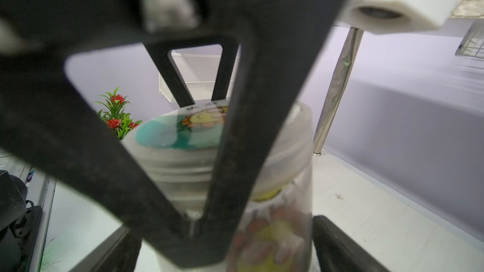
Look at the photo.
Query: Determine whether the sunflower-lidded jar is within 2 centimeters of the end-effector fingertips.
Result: No.
